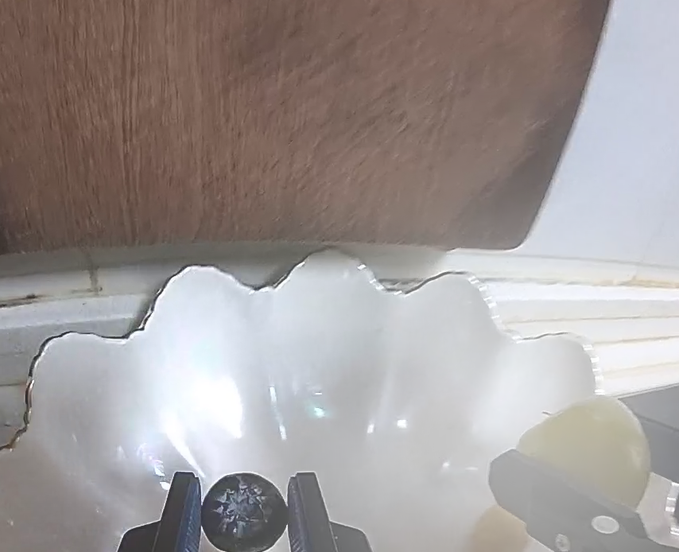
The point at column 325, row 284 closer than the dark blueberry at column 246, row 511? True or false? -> false
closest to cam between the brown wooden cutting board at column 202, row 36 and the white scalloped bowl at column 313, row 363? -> the brown wooden cutting board
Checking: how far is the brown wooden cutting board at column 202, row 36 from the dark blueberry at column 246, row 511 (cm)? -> 12.7 cm
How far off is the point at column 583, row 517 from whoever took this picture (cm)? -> 10.4 cm
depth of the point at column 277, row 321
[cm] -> 20.7 cm
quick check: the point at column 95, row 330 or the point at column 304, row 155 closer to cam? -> the point at column 304, row 155
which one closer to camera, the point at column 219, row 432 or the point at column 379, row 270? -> the point at column 219, row 432
